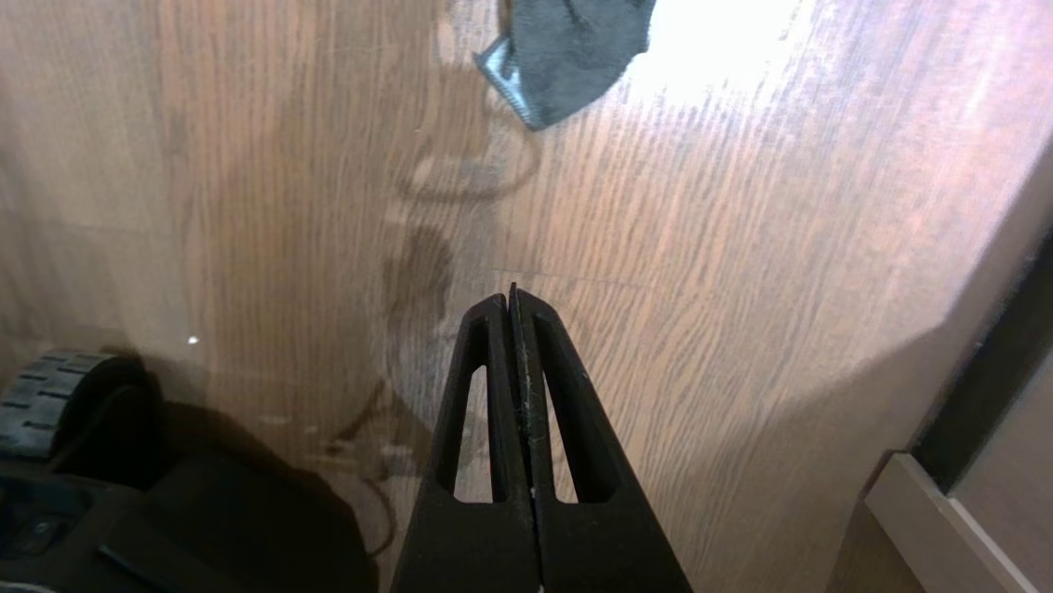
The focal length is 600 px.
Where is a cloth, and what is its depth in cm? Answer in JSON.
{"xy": [570, 51], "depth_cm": 34.9}
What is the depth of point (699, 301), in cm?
46.6
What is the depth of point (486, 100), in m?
0.408
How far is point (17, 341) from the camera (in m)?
0.535
